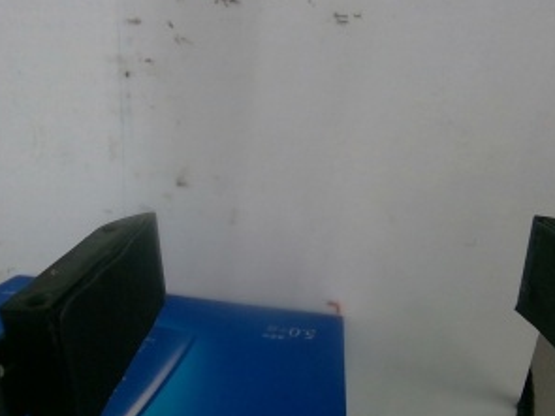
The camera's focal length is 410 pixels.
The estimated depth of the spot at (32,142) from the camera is 11.1 in.
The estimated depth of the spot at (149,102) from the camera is 10.4 in.
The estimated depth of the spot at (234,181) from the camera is 10.7 in.
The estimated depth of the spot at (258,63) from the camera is 9.8 in.
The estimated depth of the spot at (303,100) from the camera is 9.9 in.
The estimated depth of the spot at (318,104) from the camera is 9.9 in.
